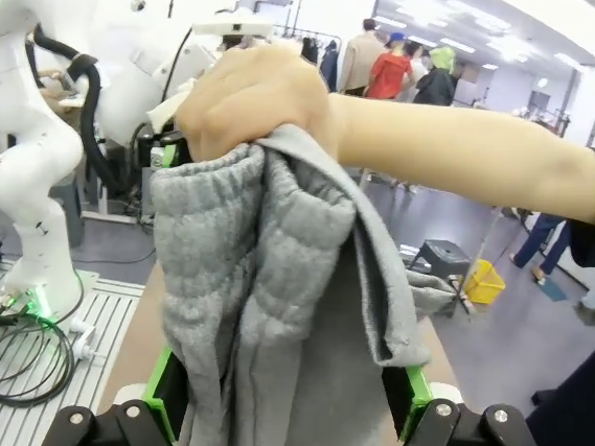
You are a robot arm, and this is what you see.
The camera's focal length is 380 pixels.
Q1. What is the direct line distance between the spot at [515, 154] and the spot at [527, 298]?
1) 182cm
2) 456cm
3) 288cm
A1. 3

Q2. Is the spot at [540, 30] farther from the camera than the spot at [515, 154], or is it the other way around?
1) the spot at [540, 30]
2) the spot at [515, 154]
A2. 1

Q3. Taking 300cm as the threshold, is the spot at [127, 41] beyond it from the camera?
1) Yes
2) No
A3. 2

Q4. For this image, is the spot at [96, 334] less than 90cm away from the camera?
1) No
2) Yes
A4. 2

